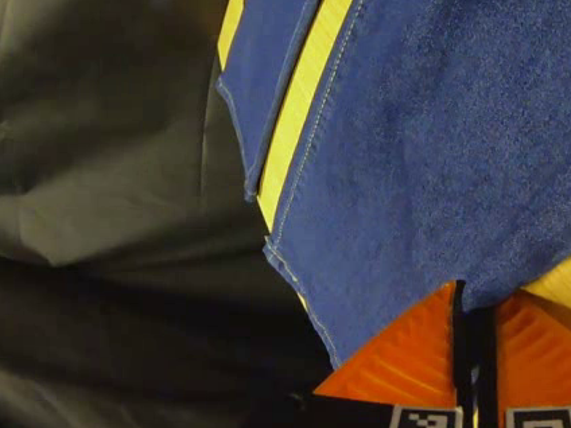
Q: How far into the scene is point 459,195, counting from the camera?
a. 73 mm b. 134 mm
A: b
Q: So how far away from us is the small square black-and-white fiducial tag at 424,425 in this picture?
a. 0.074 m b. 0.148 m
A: a
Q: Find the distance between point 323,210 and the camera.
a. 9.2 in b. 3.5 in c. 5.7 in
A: a
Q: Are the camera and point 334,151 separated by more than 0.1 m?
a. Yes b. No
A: a
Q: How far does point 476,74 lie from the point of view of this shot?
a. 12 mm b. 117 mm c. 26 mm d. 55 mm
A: b
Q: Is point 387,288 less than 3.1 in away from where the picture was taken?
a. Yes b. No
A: b
